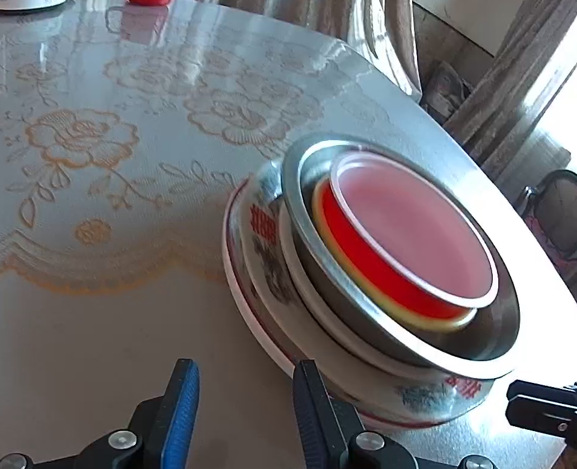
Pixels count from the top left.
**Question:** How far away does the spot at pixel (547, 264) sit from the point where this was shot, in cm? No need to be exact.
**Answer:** I'd estimate 49 centimeters.

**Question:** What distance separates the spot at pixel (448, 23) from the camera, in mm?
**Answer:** Looks like 2219 millimeters.

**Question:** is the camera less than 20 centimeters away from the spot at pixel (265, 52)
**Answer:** nope

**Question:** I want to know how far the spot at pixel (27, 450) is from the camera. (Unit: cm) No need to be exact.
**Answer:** 10 centimeters, roughly.

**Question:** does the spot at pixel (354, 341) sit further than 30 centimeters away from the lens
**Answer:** nope

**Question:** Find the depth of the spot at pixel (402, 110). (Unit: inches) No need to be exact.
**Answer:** The spot at pixel (402, 110) sits about 25 inches away.

